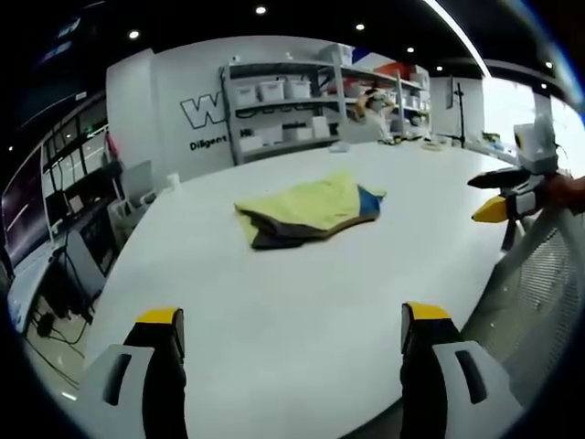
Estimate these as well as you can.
(1) Guess how far pixel (224,59) is from the lens. Give it in metres.
Solution: 1.93
(2) When you look at this picture and think about how far things are from the camera, which would you say is nearer, the garment at (305,211) or the desk at (302,302)?
Solution: desk
(3) How far would I have to move to get from the garment at (305,211) to pixel (431,326) in a straight line (metres)?
Solution: 0.36
(4) does pixel (319,124) sit closer to the lens than pixel (431,326) does
Solution: No.
(5) Tell me if pixel (290,144) is beyond 4 m from the camera.
Solution: No.
(6) Is the separation between pixel (448,294) and the camera under 0.43 m?
Solution: Yes.
(7) what is distance of pixel (239,76) to the camera
Give it in metres.
Solution: 2.05
(8) Taking 1.3 m as the threshold, is pixel (139,148) beyond it from the camera?
Solution: Yes.
